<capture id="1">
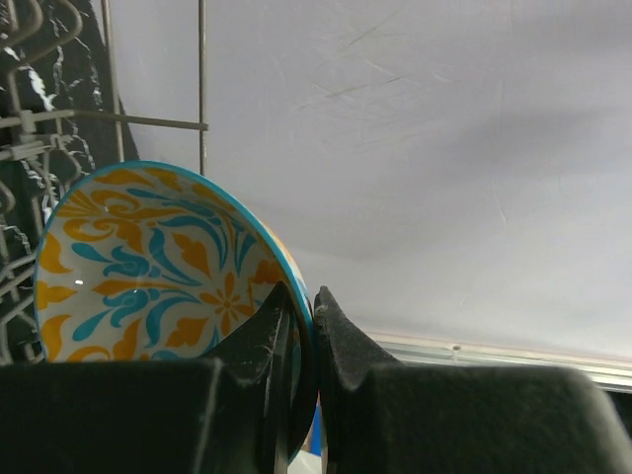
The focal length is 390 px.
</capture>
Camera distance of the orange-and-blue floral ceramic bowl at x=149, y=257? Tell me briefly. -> It's 16.9 cm away.
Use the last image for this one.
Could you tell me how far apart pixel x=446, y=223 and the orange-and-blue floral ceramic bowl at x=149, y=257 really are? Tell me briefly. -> Around 36.9 cm.
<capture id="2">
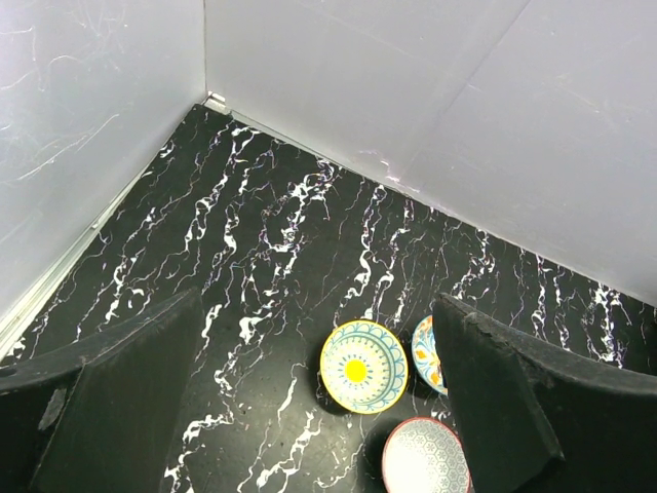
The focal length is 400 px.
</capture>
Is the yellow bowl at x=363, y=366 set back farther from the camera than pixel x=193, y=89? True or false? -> False
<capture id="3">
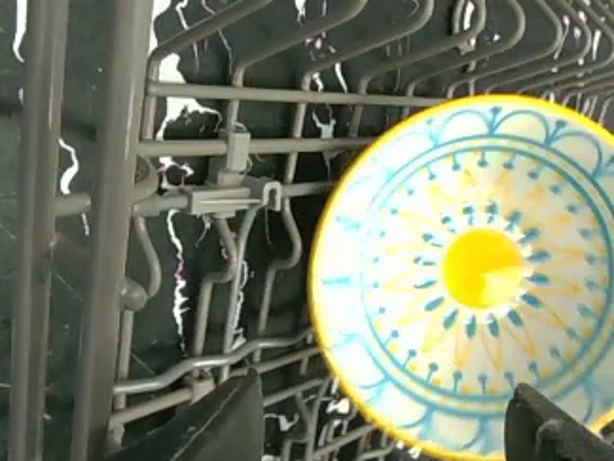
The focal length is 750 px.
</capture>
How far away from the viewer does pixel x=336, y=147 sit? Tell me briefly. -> The camera is 26.5 cm from pixel x=336, y=147.
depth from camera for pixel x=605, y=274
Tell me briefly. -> 25.6 cm.
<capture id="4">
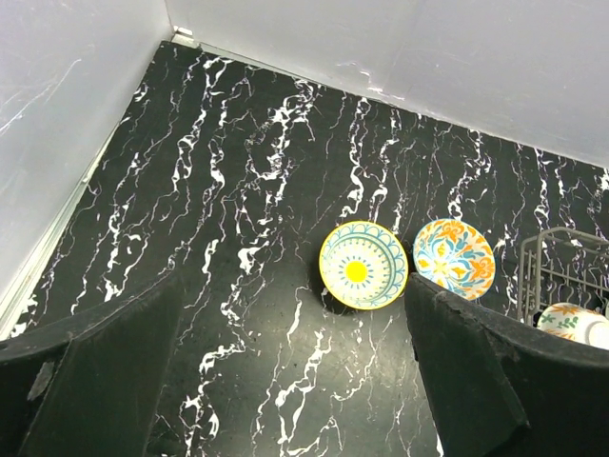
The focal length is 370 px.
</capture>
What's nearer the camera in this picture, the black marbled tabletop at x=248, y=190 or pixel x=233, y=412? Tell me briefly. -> Pretty sure it's pixel x=233, y=412.
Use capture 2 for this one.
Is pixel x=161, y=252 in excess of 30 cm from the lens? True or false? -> True
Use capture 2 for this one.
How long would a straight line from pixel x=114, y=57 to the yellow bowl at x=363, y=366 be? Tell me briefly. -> Somewhere around 52.2 cm.
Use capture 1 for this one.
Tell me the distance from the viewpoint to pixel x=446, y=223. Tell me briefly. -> It's about 45.5 cm away.
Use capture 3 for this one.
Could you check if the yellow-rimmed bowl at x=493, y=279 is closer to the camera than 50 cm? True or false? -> True
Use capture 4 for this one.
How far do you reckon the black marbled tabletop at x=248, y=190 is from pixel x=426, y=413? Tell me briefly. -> I get 40.4 cm.
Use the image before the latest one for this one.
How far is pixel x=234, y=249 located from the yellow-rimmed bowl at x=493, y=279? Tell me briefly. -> ~9.7 cm
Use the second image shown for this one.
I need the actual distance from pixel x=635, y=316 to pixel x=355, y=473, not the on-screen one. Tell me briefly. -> ~62.8 cm
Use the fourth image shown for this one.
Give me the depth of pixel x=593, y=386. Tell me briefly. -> Its depth is about 5.4 cm.
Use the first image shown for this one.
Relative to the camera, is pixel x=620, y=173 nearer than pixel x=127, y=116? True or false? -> False
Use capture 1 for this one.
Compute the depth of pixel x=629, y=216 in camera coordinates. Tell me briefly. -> 42.7 cm or so.
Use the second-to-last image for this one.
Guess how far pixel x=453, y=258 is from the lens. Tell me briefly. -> Roughly 27.3 cm from the viewpoint.
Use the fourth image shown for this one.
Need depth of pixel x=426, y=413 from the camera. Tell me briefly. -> Somewhere near 49.7 cm.
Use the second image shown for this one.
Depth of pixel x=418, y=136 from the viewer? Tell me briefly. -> 66.7 cm or so.
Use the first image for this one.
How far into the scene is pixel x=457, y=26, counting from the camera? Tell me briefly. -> 30.1 cm, roughly.
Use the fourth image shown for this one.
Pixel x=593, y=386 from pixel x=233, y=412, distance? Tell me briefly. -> It's about 47.9 cm.
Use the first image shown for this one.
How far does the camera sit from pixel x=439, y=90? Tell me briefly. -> The depth is 33.9 cm.
